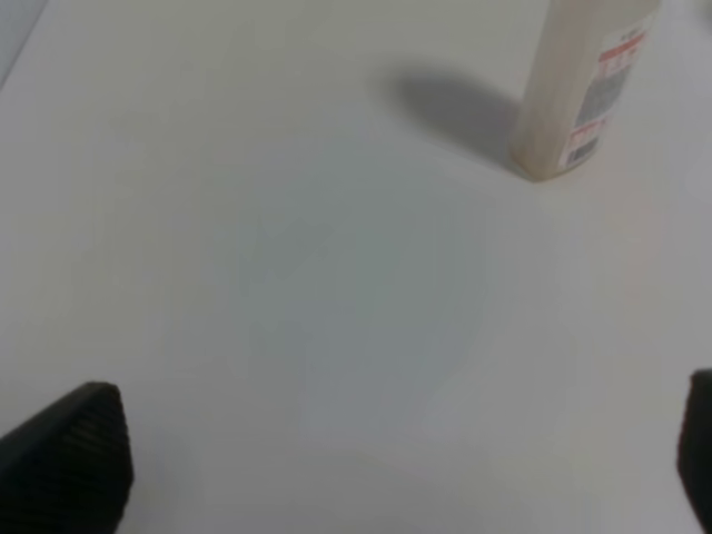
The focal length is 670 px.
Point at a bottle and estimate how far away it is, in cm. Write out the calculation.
Position in the image: (580, 94)
Edges: (533, 62), (617, 98)
Apparent size = sqrt((617 - 533)^2 + (98 - 62)^2) = 91 px
Physical size ≈ 5.9 cm
Distance from the camera = focal length * physical size / apparent size = 670 * 5.9 / 91 = 43.4 cm
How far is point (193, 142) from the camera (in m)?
0.473
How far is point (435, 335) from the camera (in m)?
0.386
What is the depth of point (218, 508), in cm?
32.0
